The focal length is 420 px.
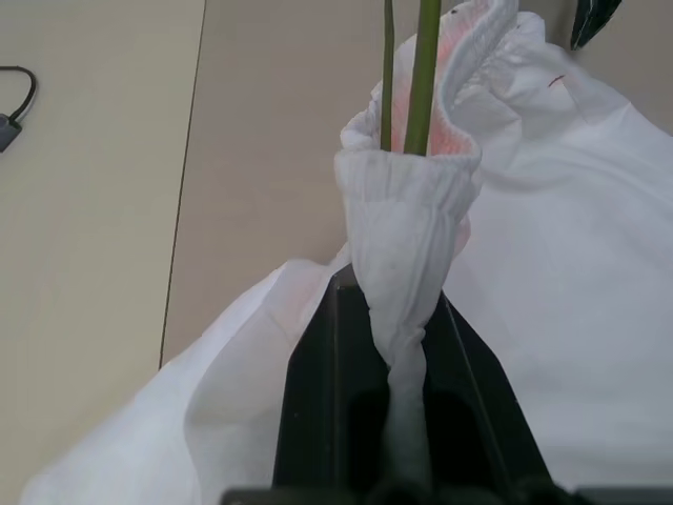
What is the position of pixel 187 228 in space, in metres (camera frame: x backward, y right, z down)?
(-0.298, -0.107, -0.018)

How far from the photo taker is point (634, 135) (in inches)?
9.21

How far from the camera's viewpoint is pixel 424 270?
0.06m

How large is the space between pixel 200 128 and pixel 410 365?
0.32 metres

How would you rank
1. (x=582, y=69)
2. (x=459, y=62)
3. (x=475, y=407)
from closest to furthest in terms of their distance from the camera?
1. (x=475, y=407)
2. (x=459, y=62)
3. (x=582, y=69)

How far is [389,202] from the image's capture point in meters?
0.06

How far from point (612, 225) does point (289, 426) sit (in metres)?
0.23

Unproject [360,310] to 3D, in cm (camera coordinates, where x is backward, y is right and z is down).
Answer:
(-6.5, 0.4, 0.9)

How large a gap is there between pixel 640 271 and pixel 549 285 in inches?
1.79

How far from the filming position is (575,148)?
0.759ft

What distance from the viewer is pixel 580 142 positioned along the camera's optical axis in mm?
232

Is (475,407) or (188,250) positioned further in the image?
(188,250)

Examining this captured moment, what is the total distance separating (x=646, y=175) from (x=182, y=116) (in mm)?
332

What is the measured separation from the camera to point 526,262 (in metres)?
0.23

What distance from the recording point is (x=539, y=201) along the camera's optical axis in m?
0.24

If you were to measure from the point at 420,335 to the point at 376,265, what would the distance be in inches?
0.47

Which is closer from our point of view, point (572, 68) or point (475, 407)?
point (475, 407)

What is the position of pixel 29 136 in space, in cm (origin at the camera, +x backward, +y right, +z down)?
(-40.0, -30.0, -11.5)

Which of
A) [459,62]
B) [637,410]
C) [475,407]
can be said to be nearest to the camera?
[475,407]

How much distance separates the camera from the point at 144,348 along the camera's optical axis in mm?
272

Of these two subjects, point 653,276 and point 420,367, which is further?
point 653,276

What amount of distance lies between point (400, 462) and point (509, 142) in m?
0.22

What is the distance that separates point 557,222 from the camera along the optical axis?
23.4 centimetres
